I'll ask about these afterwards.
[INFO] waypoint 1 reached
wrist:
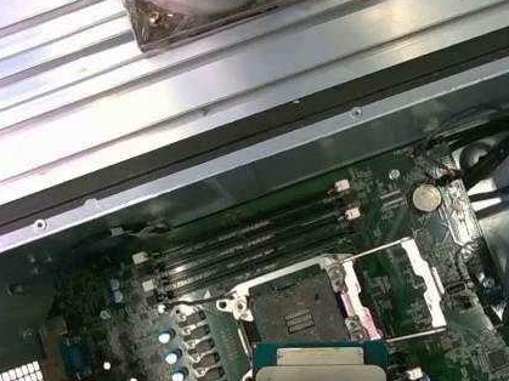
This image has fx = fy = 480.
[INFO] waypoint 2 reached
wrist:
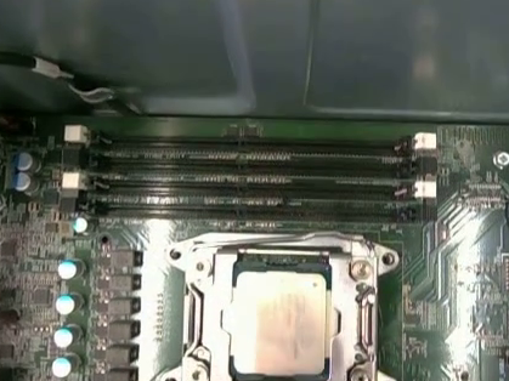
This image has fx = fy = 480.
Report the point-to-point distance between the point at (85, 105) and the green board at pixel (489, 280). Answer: about 7.7 inches
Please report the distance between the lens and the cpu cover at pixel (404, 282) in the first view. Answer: about 12.9 inches
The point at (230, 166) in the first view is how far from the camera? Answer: about 7.9 inches
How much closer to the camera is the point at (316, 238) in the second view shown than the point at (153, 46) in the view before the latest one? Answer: 7.2 inches
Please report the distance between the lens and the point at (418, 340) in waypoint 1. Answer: about 12.7 inches
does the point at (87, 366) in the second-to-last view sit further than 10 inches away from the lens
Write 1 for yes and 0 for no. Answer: 1
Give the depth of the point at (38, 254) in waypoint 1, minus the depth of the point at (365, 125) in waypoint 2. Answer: 2.7 inches
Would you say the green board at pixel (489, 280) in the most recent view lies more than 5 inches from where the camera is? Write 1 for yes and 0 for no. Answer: 1
